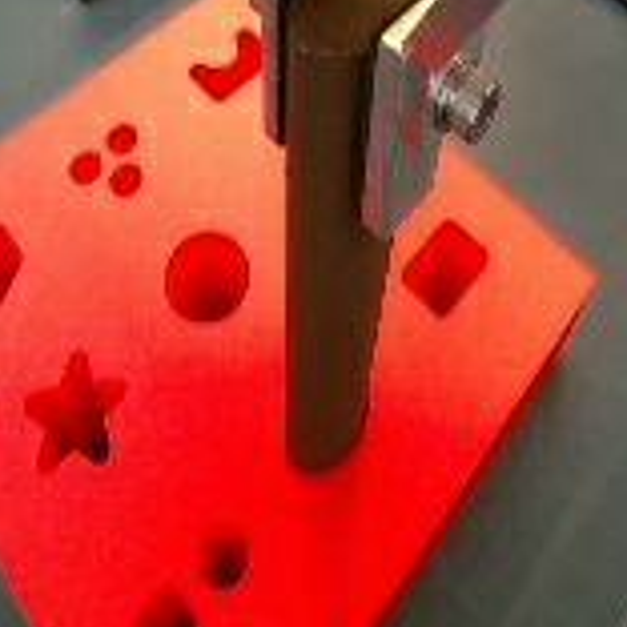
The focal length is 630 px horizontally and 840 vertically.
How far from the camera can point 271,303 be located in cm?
25.5

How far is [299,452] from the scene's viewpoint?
0.22 metres

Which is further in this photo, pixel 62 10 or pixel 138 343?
pixel 62 10

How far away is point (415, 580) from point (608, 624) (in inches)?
3.07

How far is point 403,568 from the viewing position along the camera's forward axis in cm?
21.4

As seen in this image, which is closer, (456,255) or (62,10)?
(456,255)

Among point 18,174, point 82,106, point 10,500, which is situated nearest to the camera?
point 10,500

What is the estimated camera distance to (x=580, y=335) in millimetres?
314

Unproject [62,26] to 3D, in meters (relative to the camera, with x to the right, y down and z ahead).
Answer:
(-0.162, -0.139, 0.397)

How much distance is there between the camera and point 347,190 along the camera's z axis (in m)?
0.14

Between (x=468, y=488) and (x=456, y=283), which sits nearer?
(x=468, y=488)

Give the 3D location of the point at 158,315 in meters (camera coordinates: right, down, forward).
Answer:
(-0.062, 0.000, 0.251)

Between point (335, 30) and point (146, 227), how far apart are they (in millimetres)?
168

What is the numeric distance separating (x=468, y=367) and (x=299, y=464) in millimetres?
73

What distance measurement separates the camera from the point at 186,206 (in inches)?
10.78

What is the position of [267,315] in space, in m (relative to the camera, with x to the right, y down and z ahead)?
(-0.019, 0.000, 0.253)

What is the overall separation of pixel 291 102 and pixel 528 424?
0.21m

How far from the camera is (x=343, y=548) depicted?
8.49 inches

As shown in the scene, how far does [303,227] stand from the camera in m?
0.15

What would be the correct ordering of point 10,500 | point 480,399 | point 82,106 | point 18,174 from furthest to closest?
point 82,106
point 18,174
point 480,399
point 10,500

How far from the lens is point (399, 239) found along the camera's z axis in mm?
272

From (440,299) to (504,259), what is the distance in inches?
1.60

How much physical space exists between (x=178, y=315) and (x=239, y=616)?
0.11 metres
